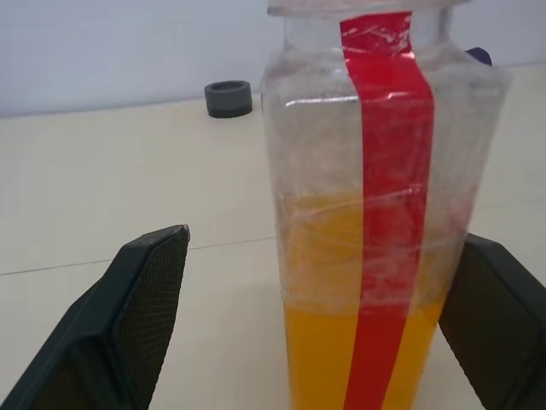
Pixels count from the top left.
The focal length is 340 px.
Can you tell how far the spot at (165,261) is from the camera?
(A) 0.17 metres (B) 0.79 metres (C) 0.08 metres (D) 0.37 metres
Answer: (C)
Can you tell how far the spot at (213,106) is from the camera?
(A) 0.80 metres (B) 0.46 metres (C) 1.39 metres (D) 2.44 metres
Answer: (B)
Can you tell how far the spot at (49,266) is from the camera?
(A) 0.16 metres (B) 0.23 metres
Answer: (B)
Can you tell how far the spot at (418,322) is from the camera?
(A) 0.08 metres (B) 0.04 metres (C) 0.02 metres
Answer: (A)
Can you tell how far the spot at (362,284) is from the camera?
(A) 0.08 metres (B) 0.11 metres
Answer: (A)
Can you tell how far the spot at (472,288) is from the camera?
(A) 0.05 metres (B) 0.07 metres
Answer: (B)
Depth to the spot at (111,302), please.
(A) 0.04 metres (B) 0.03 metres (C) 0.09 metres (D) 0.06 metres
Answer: (D)
